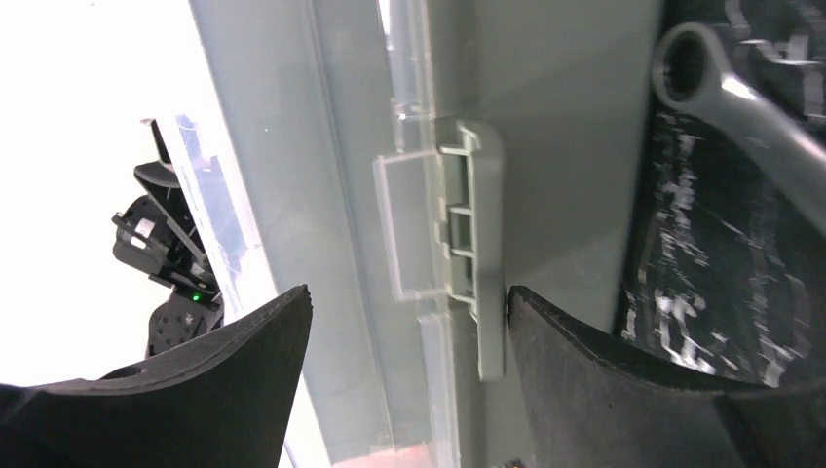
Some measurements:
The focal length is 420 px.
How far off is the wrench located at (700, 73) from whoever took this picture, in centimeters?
15.8 centimeters
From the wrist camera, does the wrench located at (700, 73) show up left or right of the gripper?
Right
